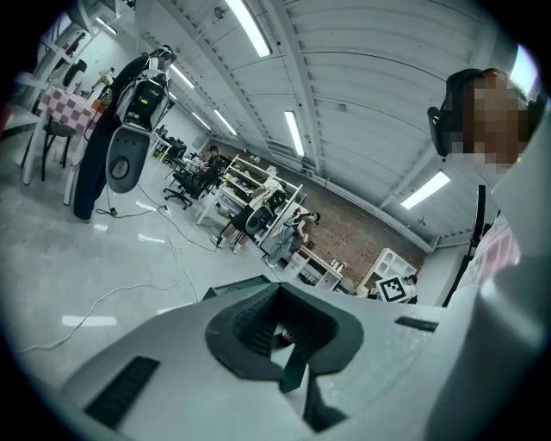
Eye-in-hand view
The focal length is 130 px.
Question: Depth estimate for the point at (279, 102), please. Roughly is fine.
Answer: 229 cm

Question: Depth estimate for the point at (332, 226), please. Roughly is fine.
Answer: 352 cm

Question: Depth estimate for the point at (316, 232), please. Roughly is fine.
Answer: 362 cm

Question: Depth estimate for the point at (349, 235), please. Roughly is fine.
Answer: 331 cm

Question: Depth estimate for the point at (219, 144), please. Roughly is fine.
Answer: 523 cm

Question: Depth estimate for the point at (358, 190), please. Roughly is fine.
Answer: 340 cm

